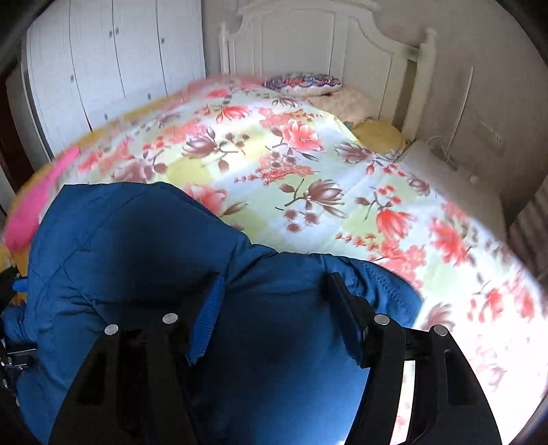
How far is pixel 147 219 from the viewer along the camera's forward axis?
152mm

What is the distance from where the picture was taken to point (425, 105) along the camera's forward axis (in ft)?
2.13

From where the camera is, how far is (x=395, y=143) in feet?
2.42

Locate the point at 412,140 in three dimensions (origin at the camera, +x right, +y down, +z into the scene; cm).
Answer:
(64.5, -41.3, 79.0)

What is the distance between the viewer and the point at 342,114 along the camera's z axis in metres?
0.74

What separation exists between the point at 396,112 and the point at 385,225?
0.87 metres

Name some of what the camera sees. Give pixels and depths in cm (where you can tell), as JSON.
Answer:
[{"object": "white wardrobe", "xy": [102, 62]}, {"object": "white headboard", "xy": [342, 51], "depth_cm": 76.0}, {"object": "jacket", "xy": [137, 257], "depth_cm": 13.3}, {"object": "pink cloth", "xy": [41, 202]}]

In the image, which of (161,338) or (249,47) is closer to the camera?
(161,338)

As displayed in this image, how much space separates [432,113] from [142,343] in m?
1.10

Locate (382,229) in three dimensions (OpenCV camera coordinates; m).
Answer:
(0.140, 0.002, 0.254)

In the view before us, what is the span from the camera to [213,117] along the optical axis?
1.193 feet

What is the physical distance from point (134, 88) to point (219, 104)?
1457 millimetres

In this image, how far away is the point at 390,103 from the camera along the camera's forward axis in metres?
0.78

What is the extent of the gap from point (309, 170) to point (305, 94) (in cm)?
62.1

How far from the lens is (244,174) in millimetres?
324

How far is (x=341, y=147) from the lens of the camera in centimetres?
38.2

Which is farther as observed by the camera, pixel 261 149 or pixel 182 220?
pixel 261 149
